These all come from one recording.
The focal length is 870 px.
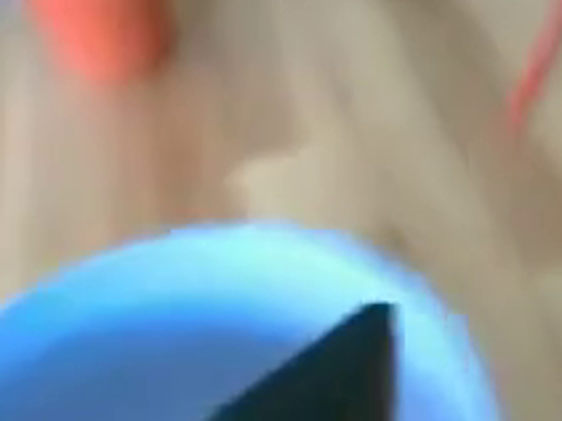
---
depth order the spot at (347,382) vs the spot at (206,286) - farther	the spot at (206,286)
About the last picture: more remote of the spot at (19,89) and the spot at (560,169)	the spot at (19,89)
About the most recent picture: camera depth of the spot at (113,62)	448 mm
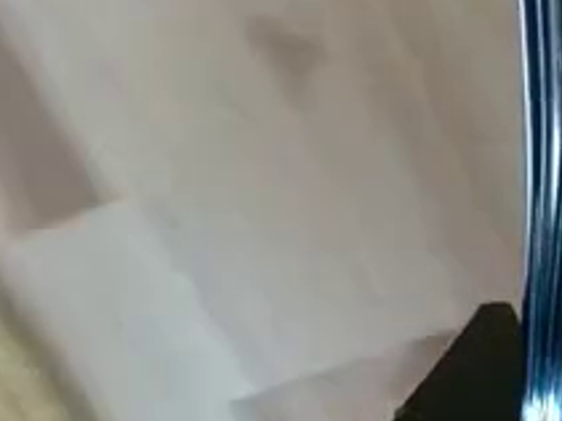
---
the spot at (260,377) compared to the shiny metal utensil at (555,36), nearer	the shiny metal utensil at (555,36)
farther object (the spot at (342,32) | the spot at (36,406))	the spot at (36,406)
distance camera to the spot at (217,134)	138 mm
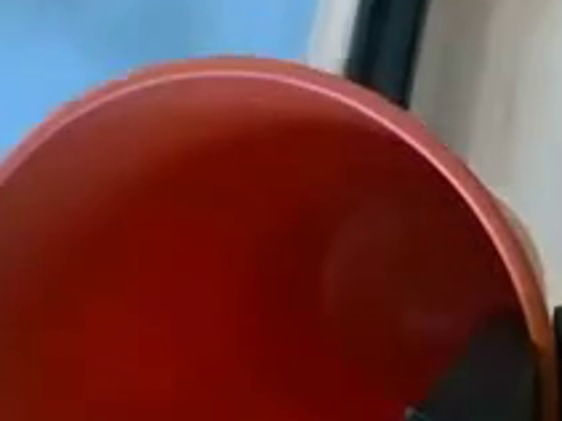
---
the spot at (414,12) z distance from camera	311 mm
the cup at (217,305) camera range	145 mm
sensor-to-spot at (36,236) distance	125 mm
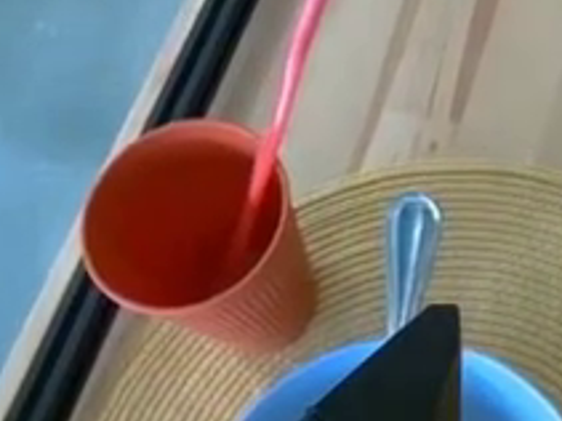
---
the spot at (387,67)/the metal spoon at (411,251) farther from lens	the spot at (387,67)
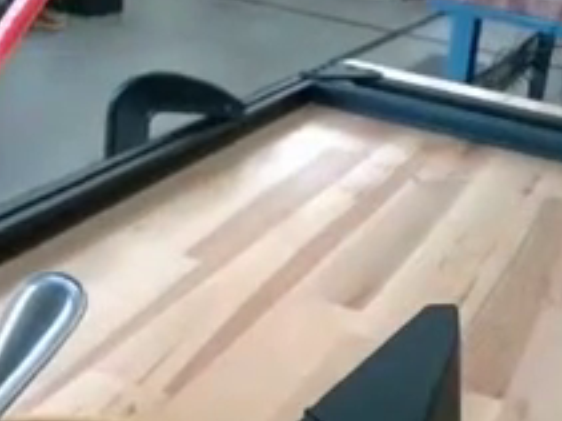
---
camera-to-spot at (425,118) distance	800 mm
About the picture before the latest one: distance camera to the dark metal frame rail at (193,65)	507 mm
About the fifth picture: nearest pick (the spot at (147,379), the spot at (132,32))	the spot at (147,379)
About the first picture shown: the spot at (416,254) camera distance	333 mm
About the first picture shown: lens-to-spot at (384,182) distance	364 mm
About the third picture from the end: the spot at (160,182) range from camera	131 mm
